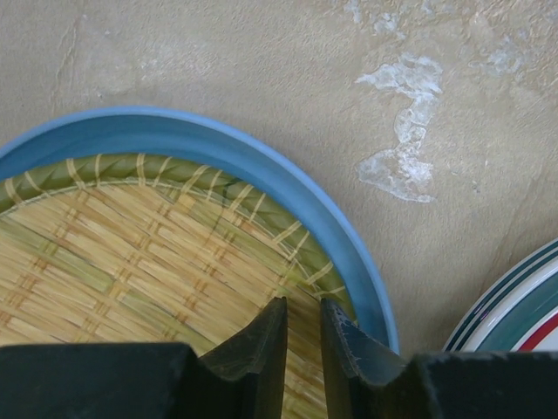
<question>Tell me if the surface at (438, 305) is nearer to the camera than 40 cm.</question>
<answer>Yes</answer>
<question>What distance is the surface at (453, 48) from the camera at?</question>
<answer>Roughly 14.5 cm</answer>
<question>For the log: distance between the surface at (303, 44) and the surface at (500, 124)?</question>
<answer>Roughly 8.6 cm</answer>
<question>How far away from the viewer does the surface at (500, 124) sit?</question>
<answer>Roughly 14.5 cm</answer>
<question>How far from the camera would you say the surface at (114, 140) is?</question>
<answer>Roughly 15.1 cm</answer>
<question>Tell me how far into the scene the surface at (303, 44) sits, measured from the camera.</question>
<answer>Roughly 15.6 cm</answer>
